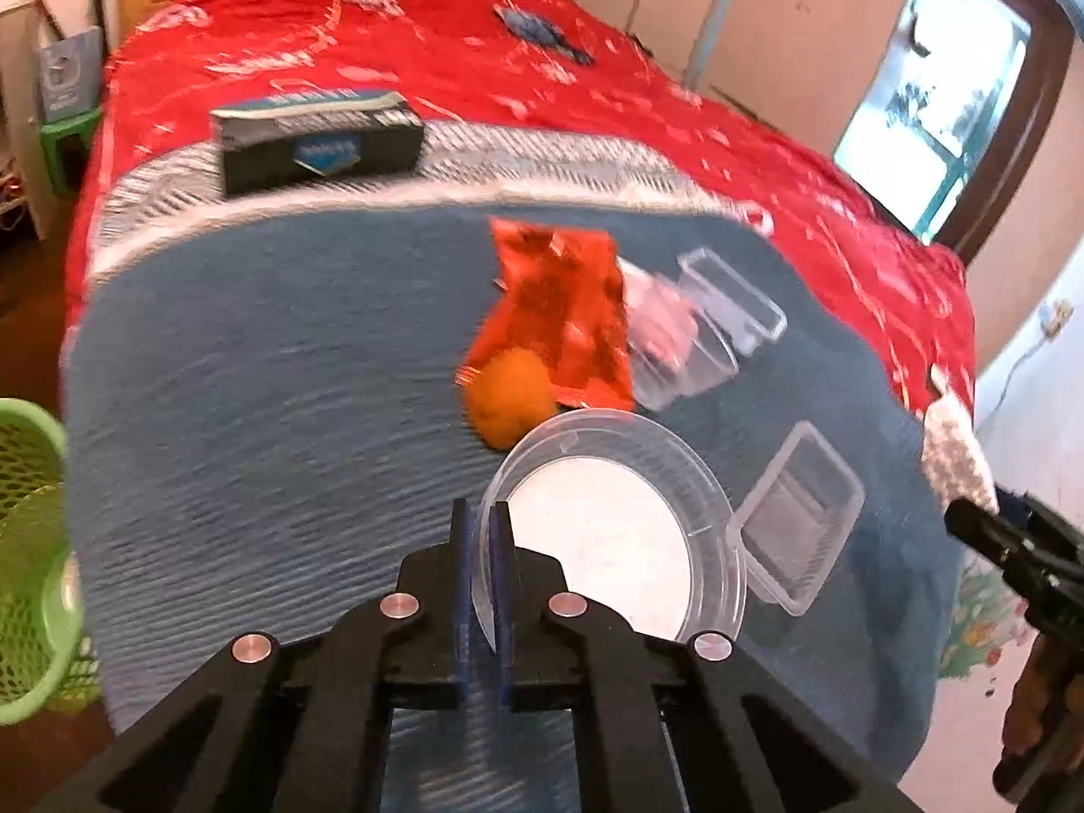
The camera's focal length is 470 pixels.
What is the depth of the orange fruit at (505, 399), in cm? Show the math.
True size ≈ 4.3 cm
Endpoints: (472, 426), (548, 367)
Apparent size = sqrt((548 - 472)^2 + (426 - 367)^2) = 96 px
Depth = focal length * true size / apparent size = 470 * 4.3 / 96 = 21.1 cm
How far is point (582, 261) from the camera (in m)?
0.213
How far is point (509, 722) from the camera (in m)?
0.131
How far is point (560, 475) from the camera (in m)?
0.152
